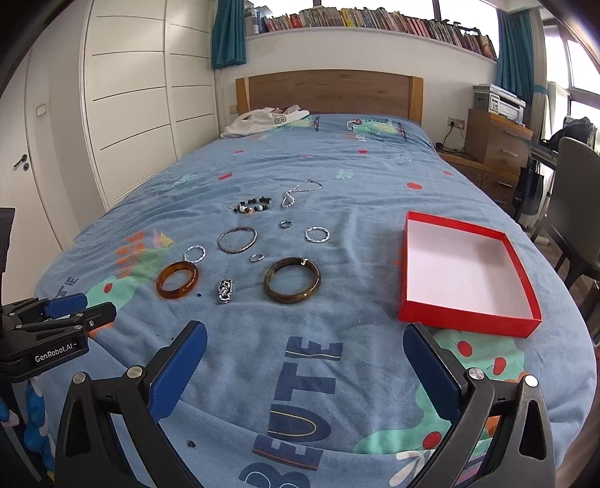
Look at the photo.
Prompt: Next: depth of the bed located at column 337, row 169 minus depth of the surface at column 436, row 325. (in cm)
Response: The offset in depth of the bed located at column 337, row 169 relative to the surface at column 436, row 325 is 48.6 centimetres.

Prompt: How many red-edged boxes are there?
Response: Just one

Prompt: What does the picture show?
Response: Bracelets, rings and other jewellery are spread on a bed with blue patterned bedding beside an open red and white box, with black and blue grippers in front.

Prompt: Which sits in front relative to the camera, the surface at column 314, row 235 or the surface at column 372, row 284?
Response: Depth-wise, of the surface at column 314, row 235 and the surface at column 372, row 284, the nearer is the surface at column 372, row 284.

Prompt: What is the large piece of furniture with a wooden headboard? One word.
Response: Bed

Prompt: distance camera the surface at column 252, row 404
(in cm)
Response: The range from the camera to the surface at column 252, row 404 is 18.6 centimetres.

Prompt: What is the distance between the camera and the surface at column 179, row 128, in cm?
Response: The camera sees the surface at column 179, row 128 at a depth of 123.3 centimetres.

